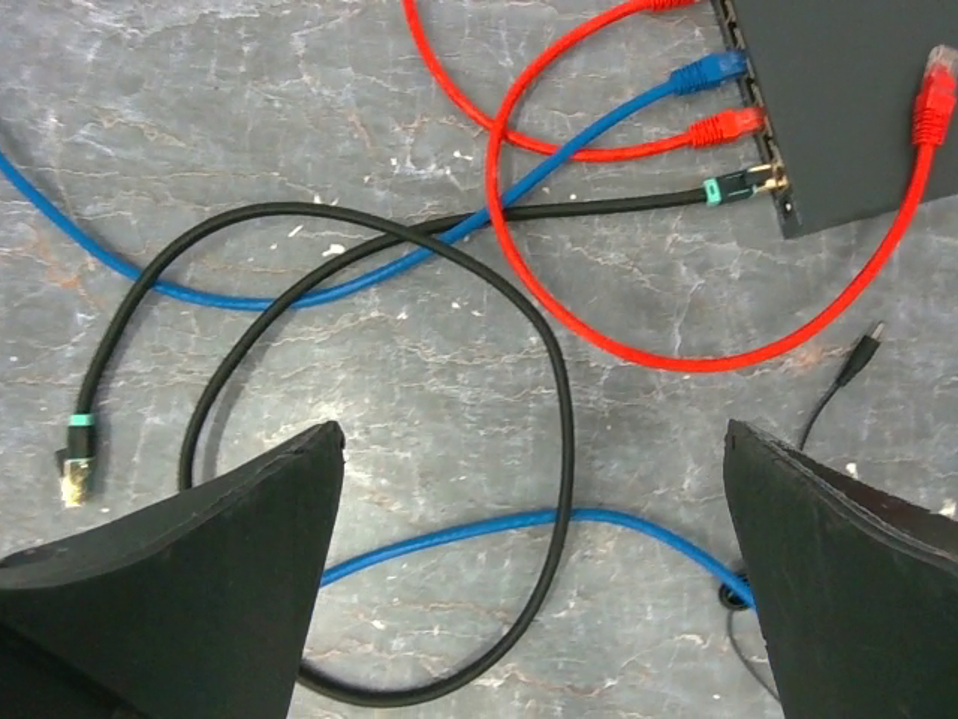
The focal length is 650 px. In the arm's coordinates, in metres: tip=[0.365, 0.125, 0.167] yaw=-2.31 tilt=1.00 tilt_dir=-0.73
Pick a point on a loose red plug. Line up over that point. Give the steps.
Loose red plug: at (937, 83)
Going straight down, the gripper lands at: (542, 435)
Gap right in the image ≈ 0.173 m
Gap up in the image ≈ 0.151 m
Image right, in the arm's axes = (cos(yaw), sin(yaw)) = (cos(-2.31), sin(-2.31)) = (-0.674, -0.739)
Image up, in the arm's axes = (-sin(yaw), cos(yaw)) = (0.739, -0.674)
Move = gap right × image right + gap up × image up = 0.173 × (-0.674, -0.739) + 0.151 × (0.739, -0.674) = (-0.005, -0.230) m
Goal = tip + move = (0.365, 0.125) + (-0.005, -0.230) = (0.360, -0.105) m
Distance to move = √((-0.005)² + (-0.230)²) = 0.230 m
Lined up before moving (within 0.02 m)? 0.230 ≥ 0.02, so no
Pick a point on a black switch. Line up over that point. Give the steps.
Black switch: at (864, 90)
Going straight down, the gripper lands at: (542, 435)
Gap right in the image ≈ 0.147 m
Gap up in the image ≈ 0.155 m
Image right, in the arm's axes = (cos(yaw), sin(yaw)) = (cos(-2.31), sin(-2.31)) = (-0.674, -0.739)
Image up, in the arm's axes = (-sin(yaw), cos(yaw)) = (0.739, -0.674)
Move = gap right × image right + gap up × image up = 0.147 × (-0.674, -0.739) + 0.155 × (0.739, -0.674) = (0.015, -0.213) m
Goal = tip + move = (0.365, 0.125) + (0.015, -0.213) = (0.380, -0.088) m
Distance to move = √(0.015² + (-0.213)²) = 0.214 m
Lined up before moving (within 0.02 m)? 0.214 ≥ 0.02, so no
